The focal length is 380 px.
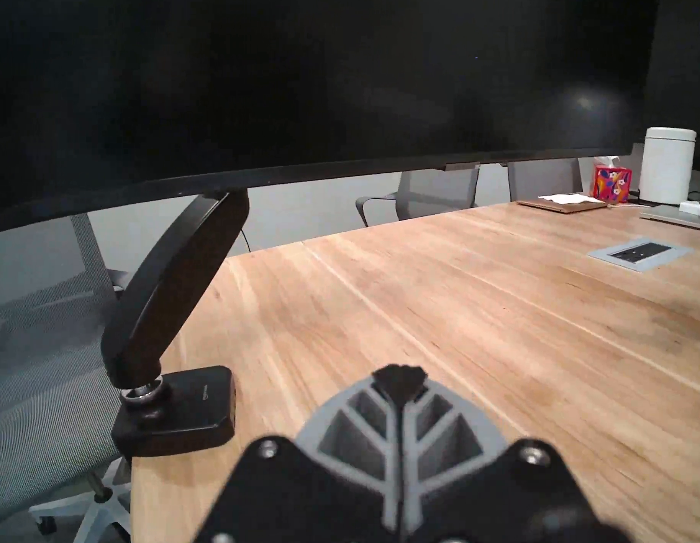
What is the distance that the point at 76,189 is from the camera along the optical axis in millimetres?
221

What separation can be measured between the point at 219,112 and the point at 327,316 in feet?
1.132

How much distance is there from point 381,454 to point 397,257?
0.681 m

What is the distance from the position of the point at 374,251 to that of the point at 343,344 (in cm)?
37.1

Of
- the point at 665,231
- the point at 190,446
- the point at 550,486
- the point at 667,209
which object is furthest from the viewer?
the point at 667,209

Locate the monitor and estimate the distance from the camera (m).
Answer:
(285, 40), 0.244 m

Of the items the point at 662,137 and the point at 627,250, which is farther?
the point at 662,137

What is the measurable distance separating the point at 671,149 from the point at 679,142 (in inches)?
1.28

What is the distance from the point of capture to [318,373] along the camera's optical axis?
0.412 m

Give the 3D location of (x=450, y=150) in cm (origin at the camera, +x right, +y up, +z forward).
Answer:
(9.7, 12.0, 35.5)

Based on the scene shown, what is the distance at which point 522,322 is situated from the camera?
46.9cm

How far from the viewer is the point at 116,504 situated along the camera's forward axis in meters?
0.857

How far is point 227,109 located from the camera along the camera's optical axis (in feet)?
0.797

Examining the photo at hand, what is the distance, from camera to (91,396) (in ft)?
2.566

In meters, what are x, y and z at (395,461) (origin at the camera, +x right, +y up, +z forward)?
(0.010, -0.043, 0.082)

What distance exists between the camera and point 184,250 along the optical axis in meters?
0.341

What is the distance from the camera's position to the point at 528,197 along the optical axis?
1.333 m

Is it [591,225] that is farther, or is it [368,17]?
[591,225]
